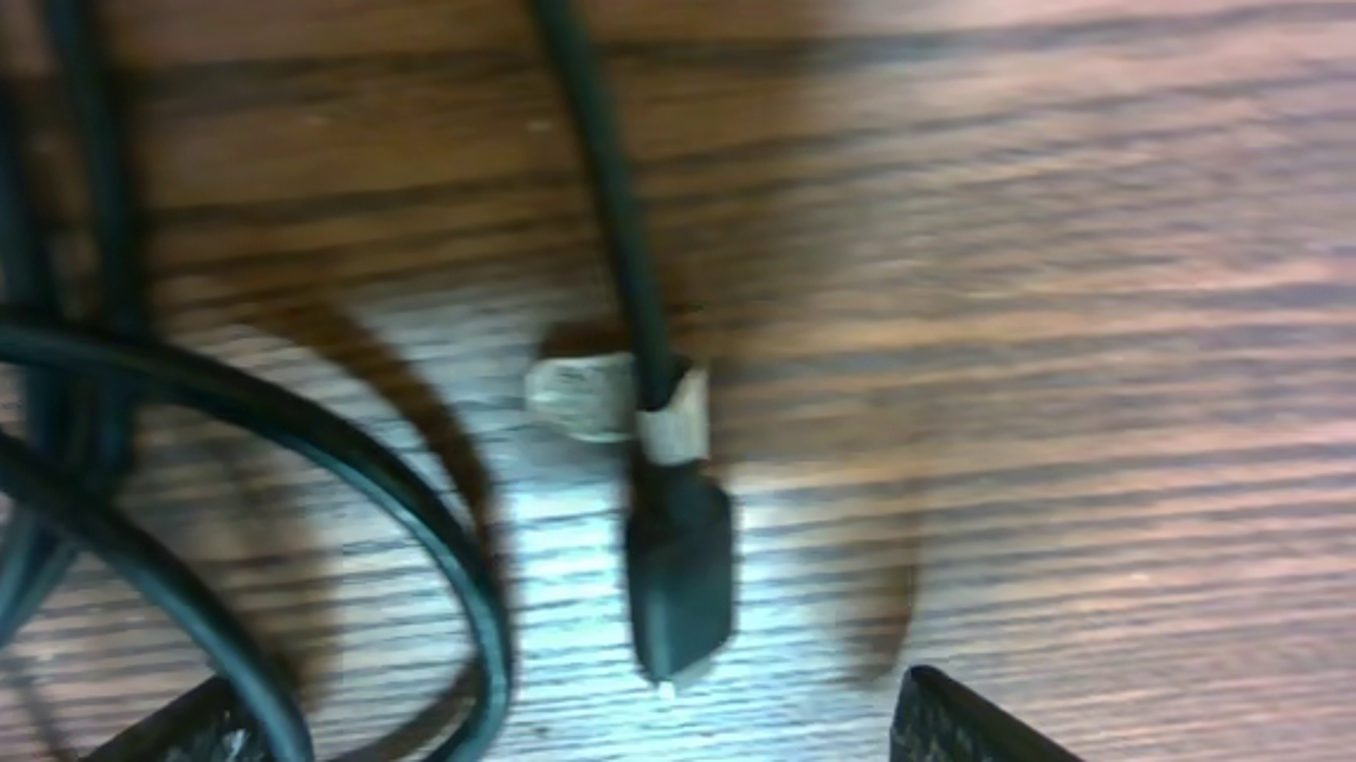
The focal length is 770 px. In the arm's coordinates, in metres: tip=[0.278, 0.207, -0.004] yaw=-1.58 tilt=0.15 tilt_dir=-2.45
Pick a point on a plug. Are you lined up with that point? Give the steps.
Plug: at (678, 569)
Where the gripper would land: (596, 676)
Offset right in the picture ≈ 0.008 m
Offset up in the picture ≈ 0.023 m
Picture right, in the arm's axes = (cos(yaw), sin(yaw)) = (cos(-1.58), sin(-1.58)) = (-0.009, -1.000)
Picture up, in the arm's axes = (-sin(yaw), cos(yaw)) = (1.000, -0.009)
Move = offset right × picture right + offset up × picture up = 0.008 × (-0.009, -1.000) + 0.023 × (1.000, -0.009) = (0.023, -0.008) m
New position = tip + move = (0.278, 0.207) + (0.023, -0.008) = (0.301, 0.199) m
Length of the move = √(0.023² + (-0.008)²) = 0.024 m
Lined up (within 0.02 m)? 0.024 ≥ 0.02, so no
